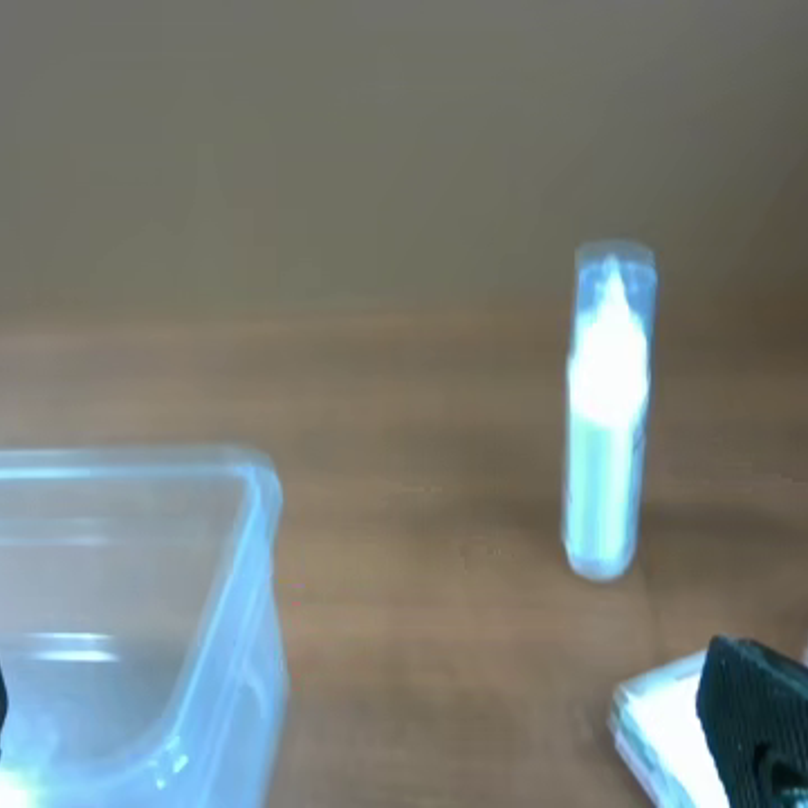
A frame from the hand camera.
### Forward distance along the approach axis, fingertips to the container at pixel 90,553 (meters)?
0.174m

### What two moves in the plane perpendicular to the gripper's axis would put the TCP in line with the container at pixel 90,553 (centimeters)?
11.6cm to the left, 11.0cm down

